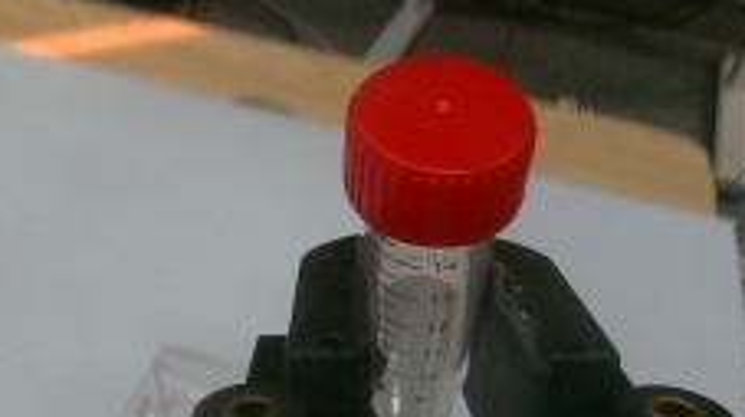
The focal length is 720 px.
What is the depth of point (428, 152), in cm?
6.0
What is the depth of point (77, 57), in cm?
43.1
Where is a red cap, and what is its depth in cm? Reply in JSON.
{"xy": [438, 178], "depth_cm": 6.0}
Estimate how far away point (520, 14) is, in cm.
178.5
